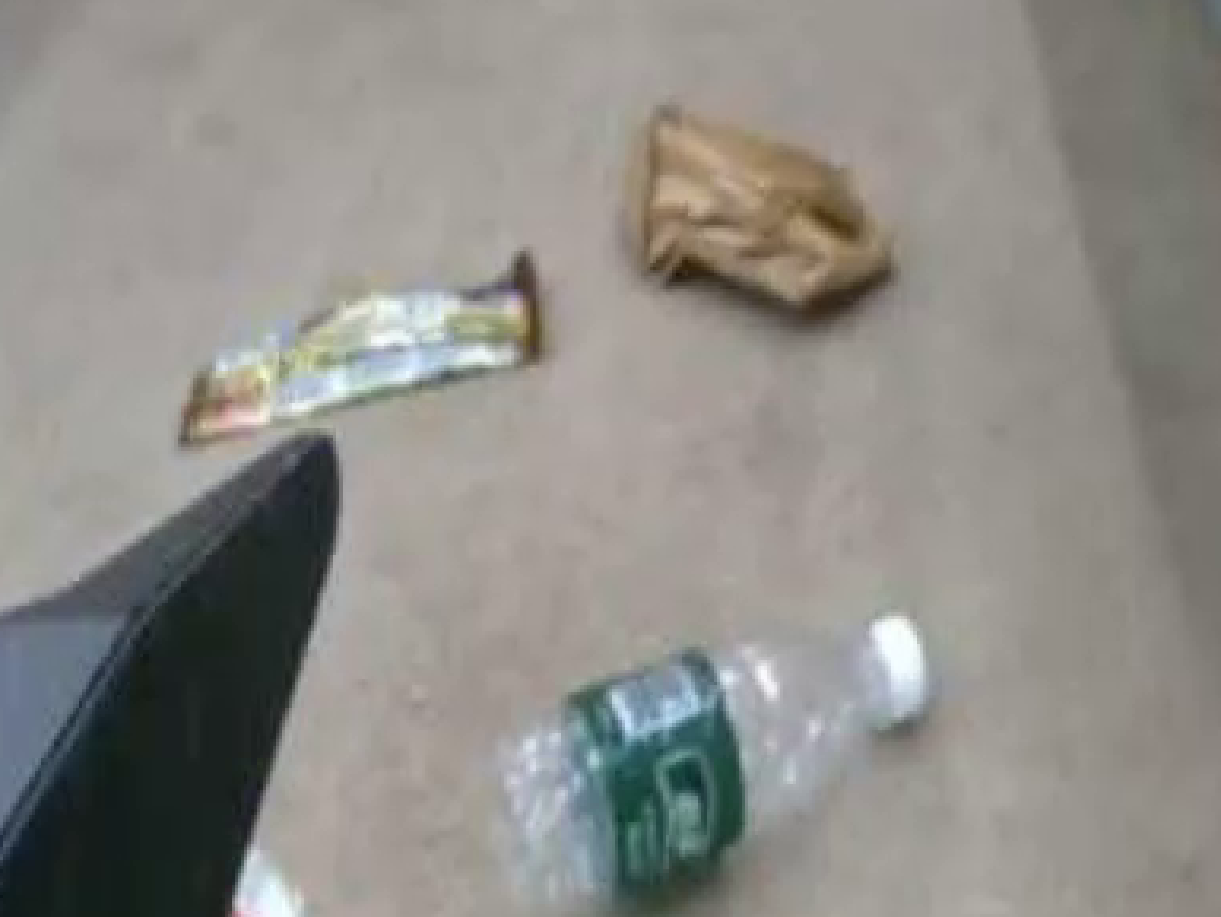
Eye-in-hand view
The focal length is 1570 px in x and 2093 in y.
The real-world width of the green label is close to five centimetres.
